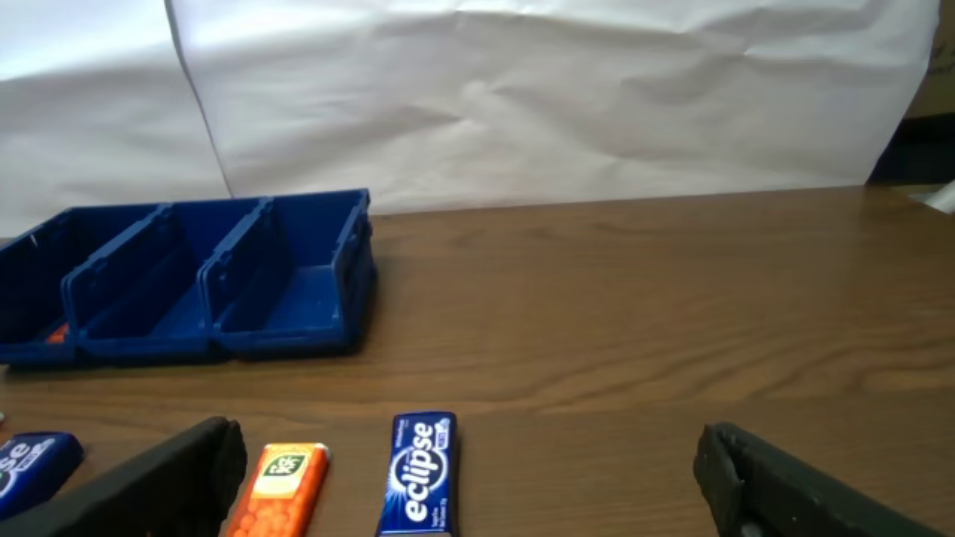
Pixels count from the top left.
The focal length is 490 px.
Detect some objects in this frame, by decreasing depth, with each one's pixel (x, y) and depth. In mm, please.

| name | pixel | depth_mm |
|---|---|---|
| white paper sheet | [420, 103] | 530 |
| white paper sheet | [99, 106] | 524 |
| blue plastic bin | [297, 272] | 485 |
| blue plastic bin | [33, 266] | 414 |
| blue plastic bin | [139, 297] | 406 |
| blue eclipse mint pack | [33, 466] | 275 |
| blue eclipse mint pack | [423, 469] | 261 |
| orange tic tac box | [279, 500] | 257 |

